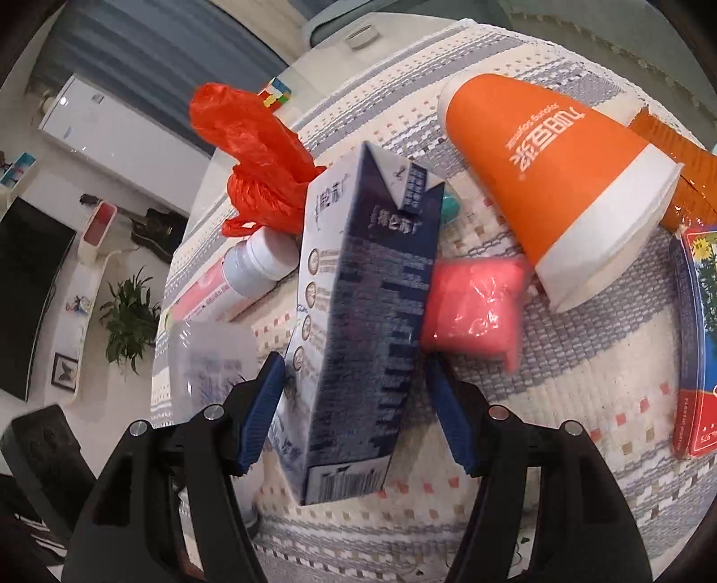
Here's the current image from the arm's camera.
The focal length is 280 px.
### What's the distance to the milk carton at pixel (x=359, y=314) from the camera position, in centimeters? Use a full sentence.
Seen from the camera, the milk carton at pixel (x=359, y=314) lies at a depth of 9.0 cm.

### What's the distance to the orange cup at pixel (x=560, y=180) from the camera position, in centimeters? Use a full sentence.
Seen from the camera, the orange cup at pixel (x=560, y=180) lies at a depth of 7.1 cm.

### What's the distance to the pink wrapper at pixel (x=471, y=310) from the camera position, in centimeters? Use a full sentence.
Seen from the camera, the pink wrapper at pixel (x=471, y=310) lies at a depth of 9.7 cm.

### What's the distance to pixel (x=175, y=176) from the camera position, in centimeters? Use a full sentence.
Seen from the camera, pixel (x=175, y=176) lies at a depth of 152.6 cm.

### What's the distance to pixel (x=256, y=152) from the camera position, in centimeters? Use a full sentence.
Seen from the camera, pixel (x=256, y=152) lies at a depth of 12.4 cm.

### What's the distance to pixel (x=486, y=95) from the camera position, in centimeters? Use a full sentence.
Seen from the camera, pixel (x=486, y=95) lies at a depth of 9.5 cm.

